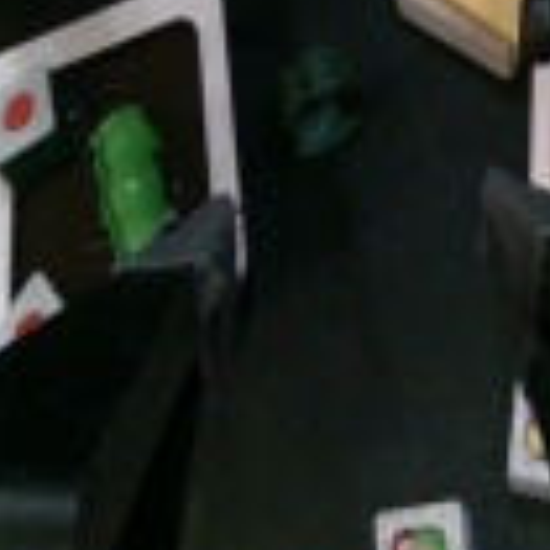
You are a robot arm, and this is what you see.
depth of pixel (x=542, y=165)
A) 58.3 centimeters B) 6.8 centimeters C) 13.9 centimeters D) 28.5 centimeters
D
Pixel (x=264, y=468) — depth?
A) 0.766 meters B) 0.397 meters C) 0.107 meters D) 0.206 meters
B
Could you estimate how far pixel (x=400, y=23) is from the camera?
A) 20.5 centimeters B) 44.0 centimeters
B
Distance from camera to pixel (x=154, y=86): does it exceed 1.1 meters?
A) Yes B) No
B
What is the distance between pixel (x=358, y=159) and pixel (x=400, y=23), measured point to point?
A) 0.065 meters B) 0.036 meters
A
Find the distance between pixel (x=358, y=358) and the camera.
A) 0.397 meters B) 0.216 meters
A
